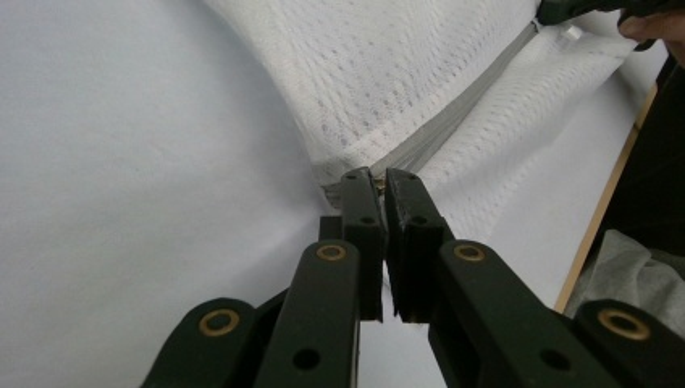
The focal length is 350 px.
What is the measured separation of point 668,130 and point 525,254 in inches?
12.14

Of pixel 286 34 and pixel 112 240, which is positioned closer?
pixel 112 240

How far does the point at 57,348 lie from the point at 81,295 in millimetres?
14

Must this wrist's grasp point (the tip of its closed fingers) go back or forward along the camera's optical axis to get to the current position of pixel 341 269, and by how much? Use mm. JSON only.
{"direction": "back", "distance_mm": 45}

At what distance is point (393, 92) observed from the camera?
0.552 ft

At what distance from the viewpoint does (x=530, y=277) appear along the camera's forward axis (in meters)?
0.211

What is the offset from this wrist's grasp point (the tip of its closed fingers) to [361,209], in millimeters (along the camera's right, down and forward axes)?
(-6, -3, -26)

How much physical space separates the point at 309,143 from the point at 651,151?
0.439 m

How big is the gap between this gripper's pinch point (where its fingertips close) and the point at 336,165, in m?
0.031

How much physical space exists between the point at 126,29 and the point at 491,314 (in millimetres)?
136

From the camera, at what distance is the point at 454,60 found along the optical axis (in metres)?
0.204

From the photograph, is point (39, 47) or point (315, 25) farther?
point (315, 25)

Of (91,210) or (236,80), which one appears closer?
(91,210)

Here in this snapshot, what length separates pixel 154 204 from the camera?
0.111 metres

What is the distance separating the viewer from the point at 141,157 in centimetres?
11.2

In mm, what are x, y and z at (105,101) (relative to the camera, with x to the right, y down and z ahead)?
(-74, -29, 110)

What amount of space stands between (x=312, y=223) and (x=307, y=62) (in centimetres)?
6.6

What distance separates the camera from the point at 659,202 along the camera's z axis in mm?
397

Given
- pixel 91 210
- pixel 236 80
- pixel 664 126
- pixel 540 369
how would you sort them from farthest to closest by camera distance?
1. pixel 664 126
2. pixel 236 80
3. pixel 91 210
4. pixel 540 369

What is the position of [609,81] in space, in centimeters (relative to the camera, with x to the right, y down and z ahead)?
(26.3, -10.9, 33.9)

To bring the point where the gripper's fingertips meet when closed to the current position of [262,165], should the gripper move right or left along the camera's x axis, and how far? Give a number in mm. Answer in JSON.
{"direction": "left", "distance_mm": 40}

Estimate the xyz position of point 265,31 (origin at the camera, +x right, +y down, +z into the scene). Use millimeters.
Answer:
(-29, -62, 133)

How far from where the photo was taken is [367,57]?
6.39 inches

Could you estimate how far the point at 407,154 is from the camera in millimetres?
168

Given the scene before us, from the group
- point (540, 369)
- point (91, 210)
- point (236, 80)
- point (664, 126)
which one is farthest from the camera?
point (664, 126)

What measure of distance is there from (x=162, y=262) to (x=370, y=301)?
69 millimetres

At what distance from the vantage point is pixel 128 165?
0.360 ft
